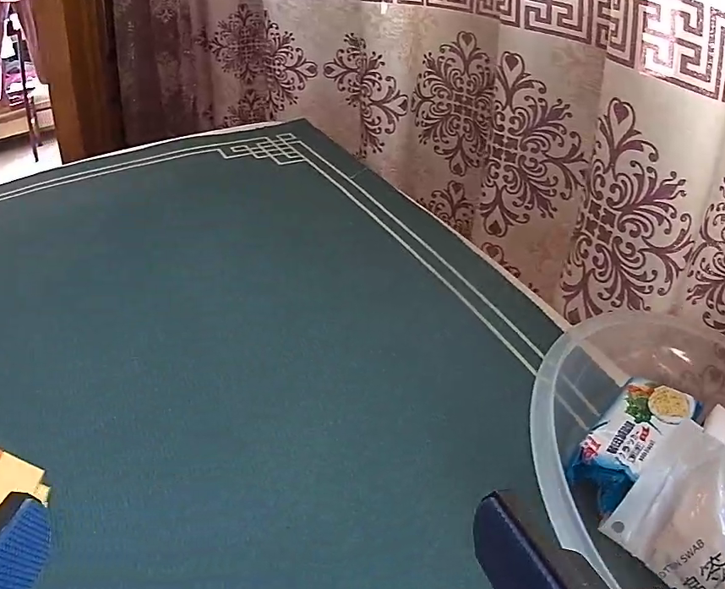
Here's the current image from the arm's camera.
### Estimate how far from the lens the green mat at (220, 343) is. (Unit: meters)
0.275 meters

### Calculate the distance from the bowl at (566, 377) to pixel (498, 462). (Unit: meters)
0.057 meters

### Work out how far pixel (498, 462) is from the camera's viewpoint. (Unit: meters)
0.232 meters

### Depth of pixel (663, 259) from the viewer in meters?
0.273 meters

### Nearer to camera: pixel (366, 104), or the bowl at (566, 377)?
The bowl at (566, 377)

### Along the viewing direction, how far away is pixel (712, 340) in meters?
0.281 meters

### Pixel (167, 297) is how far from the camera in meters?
0.301 meters

